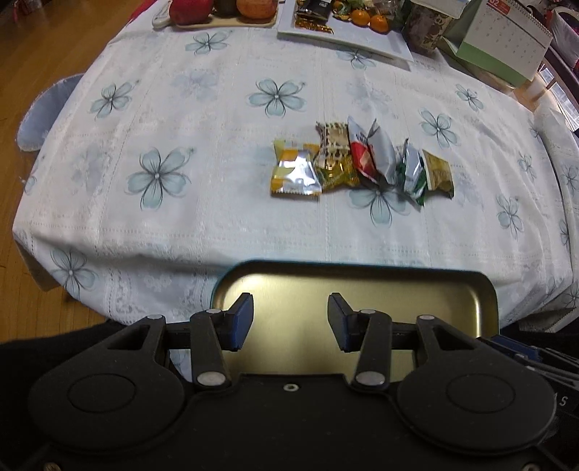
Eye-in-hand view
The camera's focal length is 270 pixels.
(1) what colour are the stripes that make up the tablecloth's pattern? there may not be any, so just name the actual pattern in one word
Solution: floral
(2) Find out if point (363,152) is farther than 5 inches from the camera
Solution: Yes
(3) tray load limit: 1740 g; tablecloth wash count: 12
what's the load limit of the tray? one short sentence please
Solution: the tray's load limit is 1740 g.
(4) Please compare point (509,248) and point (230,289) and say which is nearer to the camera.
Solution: point (230,289)
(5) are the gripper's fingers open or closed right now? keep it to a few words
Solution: open, with a gap
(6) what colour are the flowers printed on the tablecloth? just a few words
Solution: pale grey-blue
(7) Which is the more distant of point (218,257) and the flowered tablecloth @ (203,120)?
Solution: flowered tablecloth @ (203,120)
